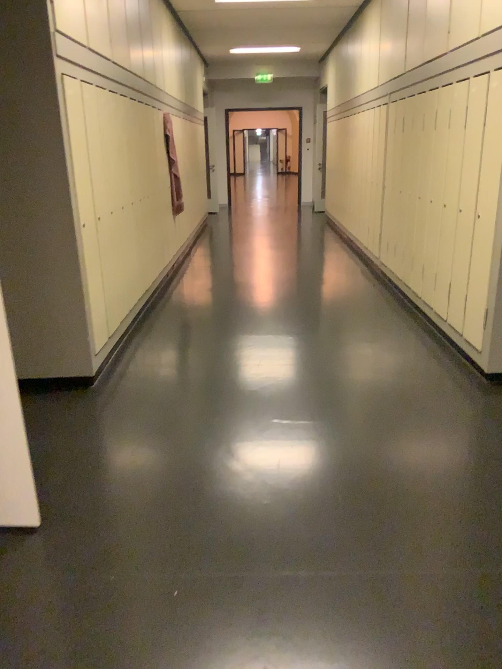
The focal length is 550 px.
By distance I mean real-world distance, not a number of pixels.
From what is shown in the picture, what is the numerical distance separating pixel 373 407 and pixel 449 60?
2383 mm

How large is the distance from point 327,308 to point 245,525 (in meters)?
2.91

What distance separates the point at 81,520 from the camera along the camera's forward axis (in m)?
2.18

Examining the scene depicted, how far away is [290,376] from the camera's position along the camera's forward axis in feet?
11.4

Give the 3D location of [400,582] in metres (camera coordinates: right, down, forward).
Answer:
(0.50, 0.85, 1.84)

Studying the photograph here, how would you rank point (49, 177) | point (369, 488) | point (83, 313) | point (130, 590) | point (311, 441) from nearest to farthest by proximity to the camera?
point (130, 590), point (369, 488), point (311, 441), point (49, 177), point (83, 313)

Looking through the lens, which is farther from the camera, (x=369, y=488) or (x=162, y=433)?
(x=162, y=433)

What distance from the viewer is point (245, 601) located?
5.82ft

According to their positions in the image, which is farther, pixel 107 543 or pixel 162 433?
pixel 162 433

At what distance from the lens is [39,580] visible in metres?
1.87

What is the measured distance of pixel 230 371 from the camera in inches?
141

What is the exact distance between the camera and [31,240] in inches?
123

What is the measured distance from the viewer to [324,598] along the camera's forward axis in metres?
1.78

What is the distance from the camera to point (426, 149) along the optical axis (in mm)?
4293

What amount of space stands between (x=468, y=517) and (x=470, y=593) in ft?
1.32

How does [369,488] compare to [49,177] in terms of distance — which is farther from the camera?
[49,177]

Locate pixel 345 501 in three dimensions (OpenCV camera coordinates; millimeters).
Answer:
(389, 714, 2262)

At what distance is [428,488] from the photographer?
233 centimetres

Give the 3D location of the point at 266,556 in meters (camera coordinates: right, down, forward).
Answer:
(0.06, 0.81, 1.96)

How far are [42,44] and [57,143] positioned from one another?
476 mm

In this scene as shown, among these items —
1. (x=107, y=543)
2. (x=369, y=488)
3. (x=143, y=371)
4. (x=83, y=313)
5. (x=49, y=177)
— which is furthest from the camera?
(x=143, y=371)

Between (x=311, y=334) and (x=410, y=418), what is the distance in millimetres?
1376

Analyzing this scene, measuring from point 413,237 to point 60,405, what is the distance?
10.3 feet
